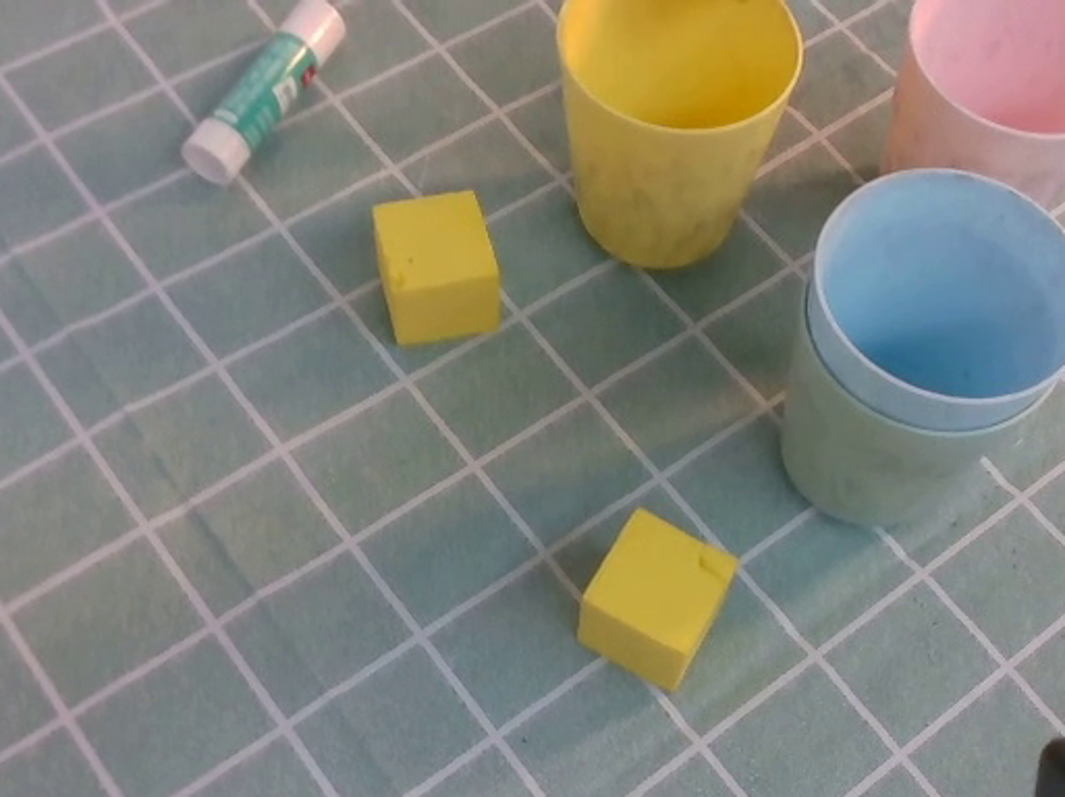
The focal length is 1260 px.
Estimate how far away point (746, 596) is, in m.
0.411
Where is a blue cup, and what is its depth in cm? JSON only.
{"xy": [947, 301], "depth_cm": 39.4}
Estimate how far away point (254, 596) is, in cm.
39.5
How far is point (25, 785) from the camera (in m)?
0.365
